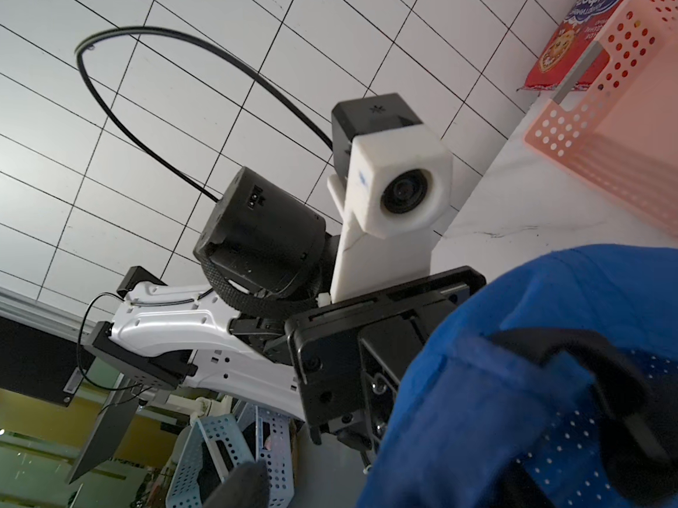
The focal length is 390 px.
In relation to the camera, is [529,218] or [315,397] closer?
[315,397]

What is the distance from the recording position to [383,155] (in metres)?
0.13

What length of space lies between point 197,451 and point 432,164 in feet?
3.20

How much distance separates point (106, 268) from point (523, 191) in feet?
2.46

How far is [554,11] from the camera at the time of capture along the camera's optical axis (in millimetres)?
678

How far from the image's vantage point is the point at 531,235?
552mm

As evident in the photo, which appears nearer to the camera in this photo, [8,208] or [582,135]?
[582,135]

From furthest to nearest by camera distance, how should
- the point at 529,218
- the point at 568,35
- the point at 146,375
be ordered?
the point at 568,35 → the point at 529,218 → the point at 146,375

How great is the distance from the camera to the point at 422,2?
2.147ft

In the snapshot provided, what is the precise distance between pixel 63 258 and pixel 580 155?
34.22 inches

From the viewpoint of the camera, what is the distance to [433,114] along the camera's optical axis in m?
0.72

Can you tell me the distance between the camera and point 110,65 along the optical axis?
0.65m

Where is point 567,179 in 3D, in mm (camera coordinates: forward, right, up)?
(536, 331, 100)

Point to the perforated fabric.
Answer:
[650,441]

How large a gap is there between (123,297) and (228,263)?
0.33 metres

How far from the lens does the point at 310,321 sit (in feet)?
0.57

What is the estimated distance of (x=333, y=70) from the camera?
679 mm

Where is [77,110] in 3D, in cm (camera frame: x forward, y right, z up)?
(66.6, -40.9, 21.1)
